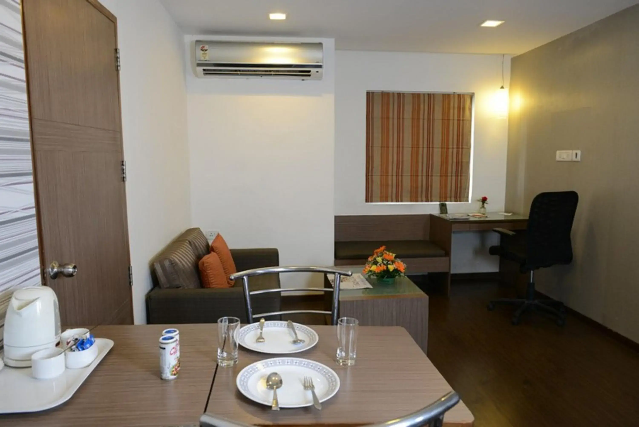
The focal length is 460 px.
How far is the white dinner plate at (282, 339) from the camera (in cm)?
151.5
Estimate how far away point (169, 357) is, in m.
1.235
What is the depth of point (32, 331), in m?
1.281
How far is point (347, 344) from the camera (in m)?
1.388
